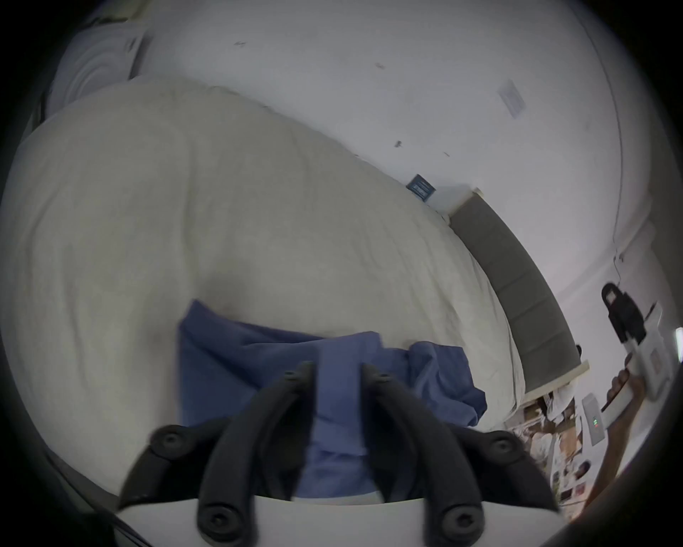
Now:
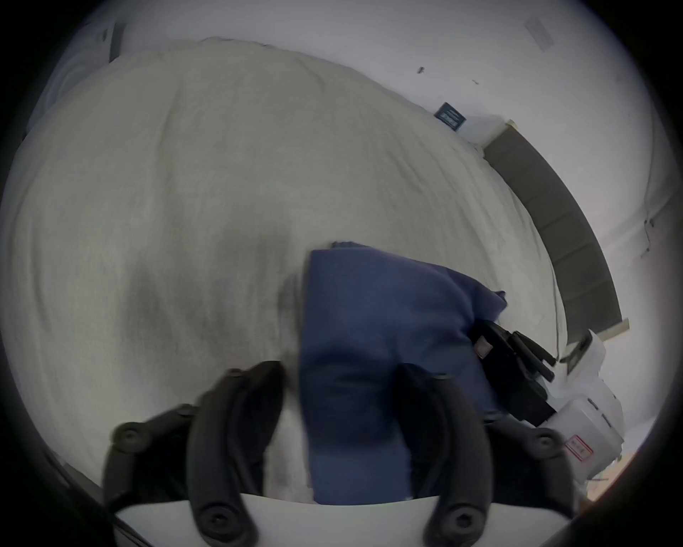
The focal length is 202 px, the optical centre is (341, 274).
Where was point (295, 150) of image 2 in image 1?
[283, 252]
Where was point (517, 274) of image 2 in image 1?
[466, 337]
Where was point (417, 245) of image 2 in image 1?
[366, 327]
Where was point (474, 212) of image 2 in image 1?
[426, 288]
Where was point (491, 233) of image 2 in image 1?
[440, 305]
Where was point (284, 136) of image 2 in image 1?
[275, 237]
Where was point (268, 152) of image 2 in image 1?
[264, 254]
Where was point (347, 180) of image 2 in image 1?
[318, 278]
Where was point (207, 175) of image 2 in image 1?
[222, 271]
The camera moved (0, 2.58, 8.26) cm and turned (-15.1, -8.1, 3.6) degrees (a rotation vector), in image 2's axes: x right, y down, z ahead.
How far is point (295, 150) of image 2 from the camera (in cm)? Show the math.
Same point in image 1: (283, 252)
Lens distortion: too large to triangulate
Depth ≈ 16.9 cm
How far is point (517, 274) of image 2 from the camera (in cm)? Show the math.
Same point in image 1: (466, 337)
Lens distortion: too large to triangulate
Depth ≈ 34.6 cm
